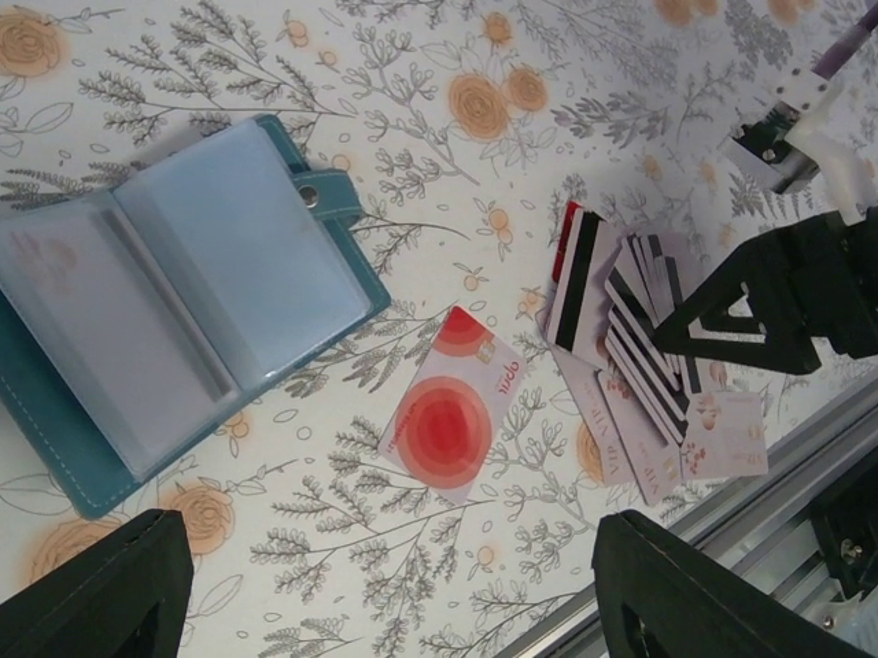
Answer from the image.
What's nearer the camera in this picture, the card holder @ (44, 390) or the red-circled card @ (460, 396)?
Answer:
The card holder
Give the true size of the red-circled card @ (460, 396) along its longest axis.
Answer:
8.4 cm
